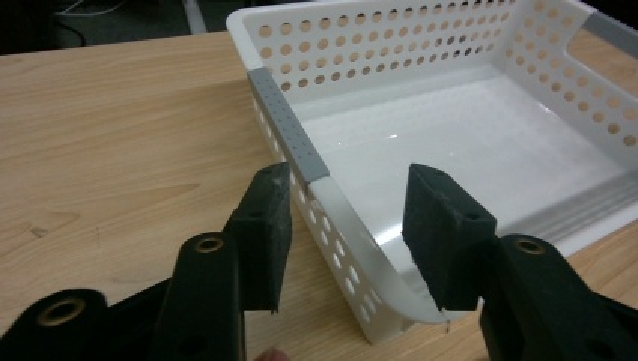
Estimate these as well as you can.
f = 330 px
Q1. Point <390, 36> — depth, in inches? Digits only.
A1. 10.7

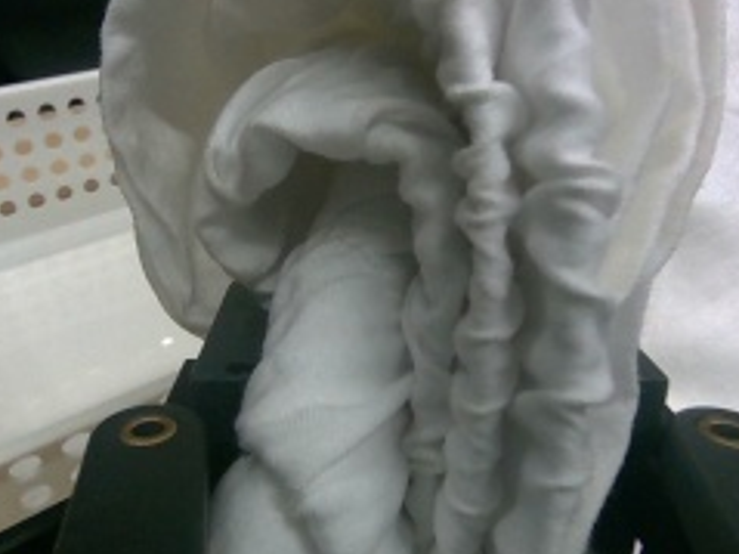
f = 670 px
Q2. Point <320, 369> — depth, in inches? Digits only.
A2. 2.9

